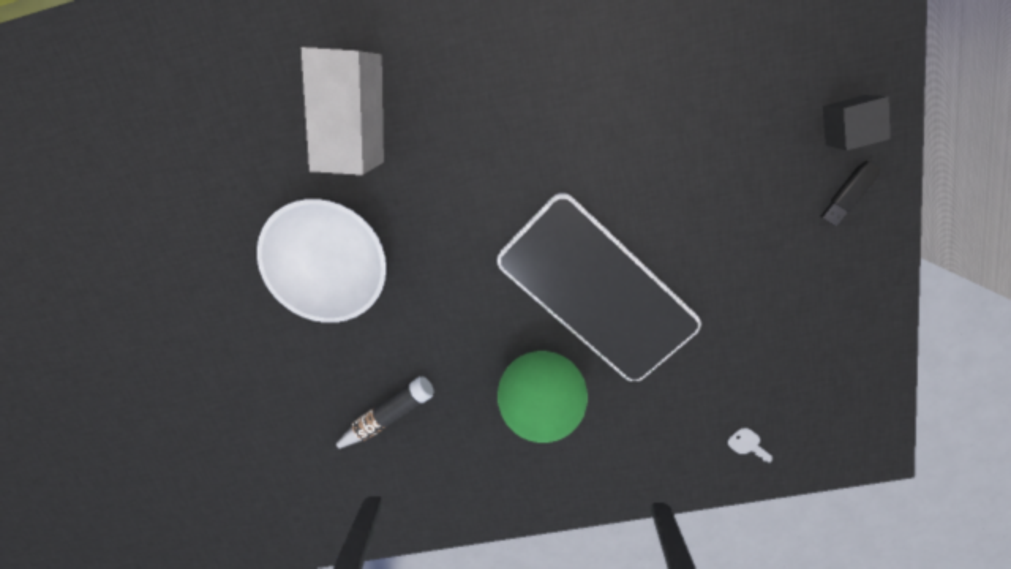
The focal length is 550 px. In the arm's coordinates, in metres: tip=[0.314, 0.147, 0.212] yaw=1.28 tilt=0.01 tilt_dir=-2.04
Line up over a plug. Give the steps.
Plug: pixel (850, 192)
Going straight down, the gripper lands at: (524, 245)
Error right in the image ≈ 0.221 m
Error up in the image ≈ 0.041 m
Image right, in the arm's axes = (cos(yaw), sin(yaw)) = (cos(1.28), sin(1.28)) = (0.287, 0.958)
Image up, in the arm's axes = (-sin(yaw), cos(yaw)) = (-0.958, 0.287)
Move = error right × image right + error up × image up = 0.221 × (0.287, 0.958) + 0.041 × (-0.958, 0.287) = (0.024, 0.223) m
Target = tip + move = (0.314, 0.147) + (0.024, 0.223) = (0.338, 0.370) m
Distance to move = √(0.024² + 0.223²) = 0.224 m
Lined up already (within 0.02 m)? 0.224 ≥ 0.02, so no
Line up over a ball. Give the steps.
Ball: pixel (542, 397)
Going straight down, the gripper lands at: (524, 245)
Error right in the image ≈ 0.014 m
Error up in the image ≈ -0.092 m
Image right, in the arm's axes = (cos(yaw), sin(yaw)) = (cos(1.28), sin(1.28)) = (0.287, 0.958)
Image up, in the arm's axes = (-sin(yaw), cos(yaw)) = (-0.958, 0.287)
Move = error right × image right + error up × image up = 0.014 × (0.287, 0.958) + (-0.092) × (-0.958, 0.287) = (0.092, -0.013) m
Target = tip + move = (0.314, 0.147) + (0.092, -0.013) = (0.406, 0.134) m
Distance to move = √(0.092² + (-0.013)²) = 0.093 m
Lined up already (within 0.02 m)? 0.093 ≥ 0.02, so no
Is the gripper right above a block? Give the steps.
Block: pixel (343, 109)
Going straight down, the gripper lands at: (524, 245)
Error right in the image ≈ -0.108 m
Error up in the image ≈ 0.095 m
Image right, in the arm's axes = (cos(yaw), sin(yaw)) = (cos(1.28), sin(1.28)) = (0.287, 0.958)
Image up, in the arm's axes = (-sin(yaw), cos(yaw)) = (-0.958, 0.287)
Move = error right × image right + error up × image up = -0.108 × (0.287, 0.958) + 0.095 × (-0.958, 0.287) = (-0.122, -0.076) m
Target = tip + move = (0.314, 0.147) + (-0.122, -0.076) = (0.192, 0.071) m
Distance to move = √((-0.122)² + (-0.076)²) = 0.144 m
Lined up (within 0.02 m)? 0.144 ≥ 0.02, so no
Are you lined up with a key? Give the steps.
Key: pixel (747, 443)
Going straight down, the gripper lands at: (524, 245)
Error right in the image ≈ 0.187 m
Error up in the image ≈ -0.168 m
Image right, in the arm's axes = (cos(yaw), sin(yaw)) = (cos(1.28), sin(1.28)) = (0.287, 0.958)
Image up, in the arm's axes = (-sin(yaw), cos(yaw)) = (-0.958, 0.287)
Move = error right × image right + error up × image up = 0.187 × (0.287, 0.958) + (-0.168) × (-0.958, 0.287) = (0.215, 0.131) m
Target = tip + move = (0.314, 0.147) + (0.215, 0.131) = (0.529, 0.278) m
Distance to move = √(0.215² + 0.131²) = 0.252 m
Lined up (within 0.02 m)? 0.252 ≥ 0.02, so no
